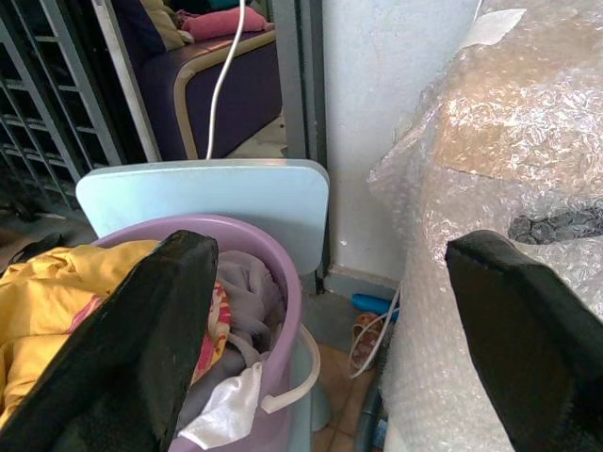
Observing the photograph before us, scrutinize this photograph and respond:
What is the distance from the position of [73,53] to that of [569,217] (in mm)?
1197

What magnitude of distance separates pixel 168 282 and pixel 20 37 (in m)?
1.350

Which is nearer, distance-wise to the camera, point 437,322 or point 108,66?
point 437,322

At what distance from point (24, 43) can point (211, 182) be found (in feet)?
3.137

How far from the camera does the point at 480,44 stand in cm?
21.1

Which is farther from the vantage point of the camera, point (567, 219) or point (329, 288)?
point (329, 288)

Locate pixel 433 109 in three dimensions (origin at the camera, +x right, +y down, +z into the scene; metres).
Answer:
(0.078, -0.064, 0.223)

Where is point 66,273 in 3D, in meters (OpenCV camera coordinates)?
(-0.231, 0.053, 0.376)

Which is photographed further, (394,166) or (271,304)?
(271,304)

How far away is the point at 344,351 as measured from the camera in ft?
3.214

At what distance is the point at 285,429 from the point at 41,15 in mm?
1194

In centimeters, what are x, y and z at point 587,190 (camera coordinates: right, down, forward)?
(14.2, -1.4, 18.8)

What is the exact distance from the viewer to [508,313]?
0.074 meters

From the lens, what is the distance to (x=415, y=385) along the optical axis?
0.344 meters

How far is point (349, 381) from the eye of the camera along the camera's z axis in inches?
36.73

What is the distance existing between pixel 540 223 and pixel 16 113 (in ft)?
5.265

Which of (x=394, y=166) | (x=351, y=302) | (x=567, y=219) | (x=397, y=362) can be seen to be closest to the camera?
(x=567, y=219)

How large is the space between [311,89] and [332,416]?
0.737 meters

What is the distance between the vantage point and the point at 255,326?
382 mm

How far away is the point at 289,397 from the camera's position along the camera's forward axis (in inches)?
13.53

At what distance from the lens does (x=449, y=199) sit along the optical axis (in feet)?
0.762

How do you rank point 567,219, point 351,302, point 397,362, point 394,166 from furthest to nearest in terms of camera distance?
point 351,302 > point 397,362 > point 394,166 > point 567,219

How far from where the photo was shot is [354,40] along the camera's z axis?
2.447ft
